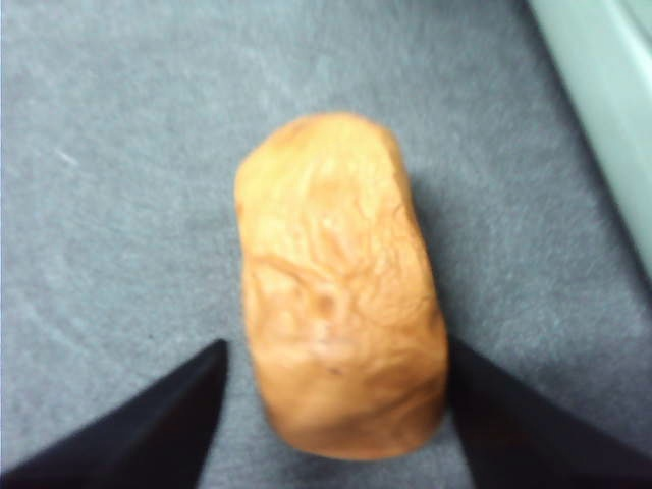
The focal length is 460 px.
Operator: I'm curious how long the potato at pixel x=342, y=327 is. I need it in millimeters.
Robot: 87 millimeters.
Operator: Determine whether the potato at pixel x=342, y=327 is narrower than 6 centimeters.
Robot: Yes.
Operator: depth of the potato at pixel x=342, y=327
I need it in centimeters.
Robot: 10.3 centimeters.
